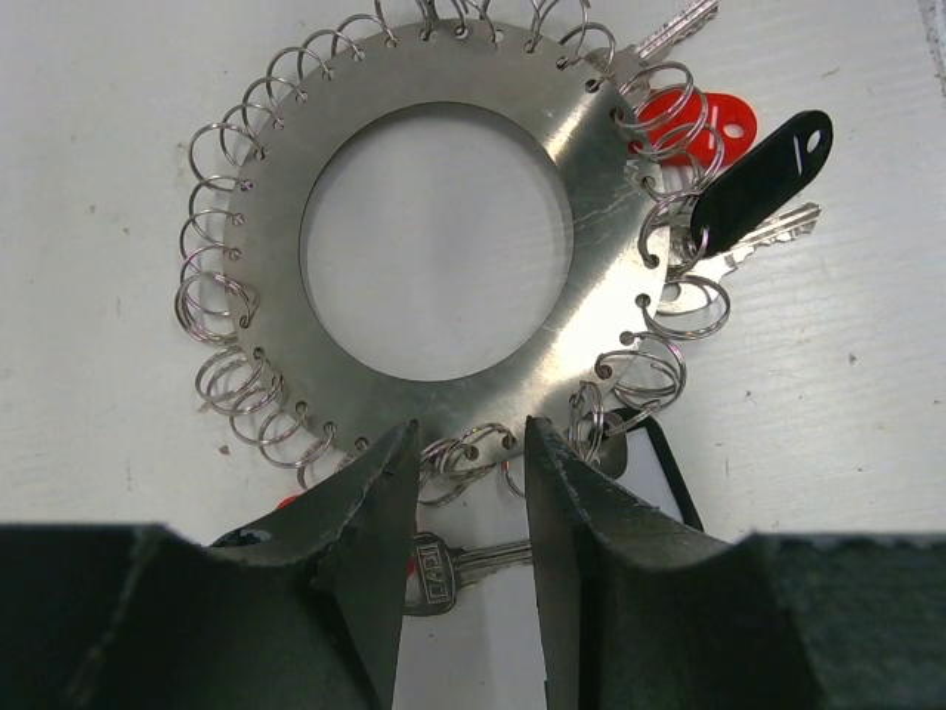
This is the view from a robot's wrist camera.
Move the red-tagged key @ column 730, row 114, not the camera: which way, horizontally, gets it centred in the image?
left
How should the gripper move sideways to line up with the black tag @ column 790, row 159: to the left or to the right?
right
